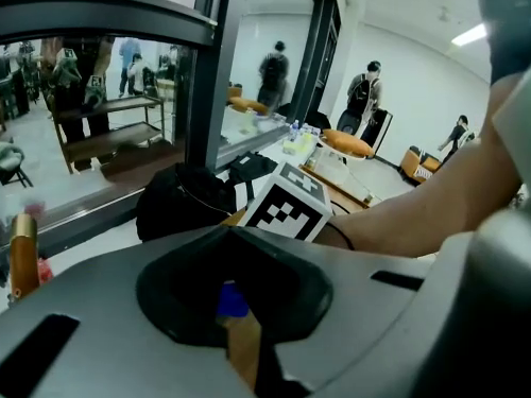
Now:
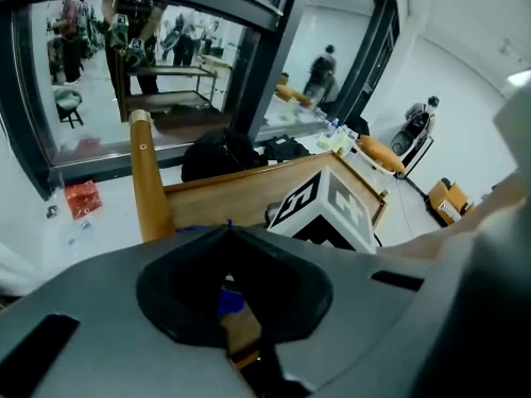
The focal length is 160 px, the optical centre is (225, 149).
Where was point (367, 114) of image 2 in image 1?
[324, 107]
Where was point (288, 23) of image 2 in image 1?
[224, 34]
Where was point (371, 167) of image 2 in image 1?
[340, 158]
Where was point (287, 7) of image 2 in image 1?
[220, 16]
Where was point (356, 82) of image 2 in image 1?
[307, 79]
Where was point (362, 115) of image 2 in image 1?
[320, 109]
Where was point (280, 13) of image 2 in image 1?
[214, 22]
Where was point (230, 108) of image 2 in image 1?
[182, 135]
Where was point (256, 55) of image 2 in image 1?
[196, 74]
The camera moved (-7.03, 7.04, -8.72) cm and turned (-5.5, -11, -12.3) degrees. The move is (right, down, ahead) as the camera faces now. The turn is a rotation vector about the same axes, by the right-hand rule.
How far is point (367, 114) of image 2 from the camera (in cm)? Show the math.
Same point in image 1: (324, 107)
Lens distortion: too large to triangulate
Depth by eye: about 204.2 cm
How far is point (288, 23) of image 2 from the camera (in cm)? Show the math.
Same point in image 1: (224, 34)
Lens distortion: too large to triangulate
Depth by eye: about 50.1 cm
